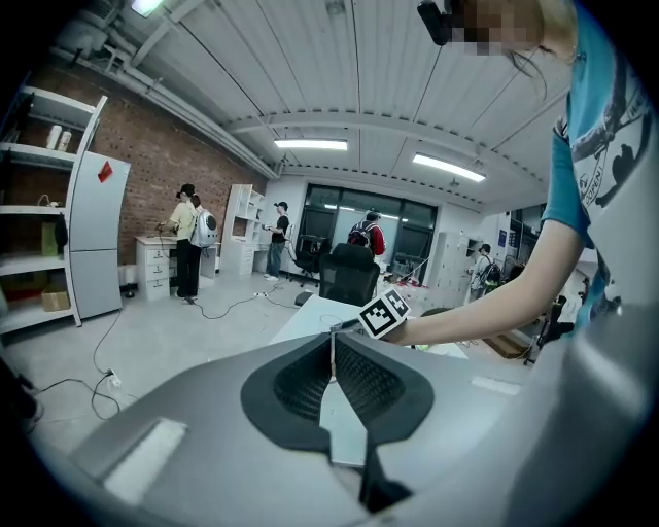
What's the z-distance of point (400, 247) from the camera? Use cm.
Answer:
381.3cm
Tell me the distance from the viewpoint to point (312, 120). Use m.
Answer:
1.705m
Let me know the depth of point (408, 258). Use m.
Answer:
3.786m
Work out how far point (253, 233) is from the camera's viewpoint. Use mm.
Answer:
3521mm
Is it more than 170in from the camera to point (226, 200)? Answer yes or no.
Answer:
no
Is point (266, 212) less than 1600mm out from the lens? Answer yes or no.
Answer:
no
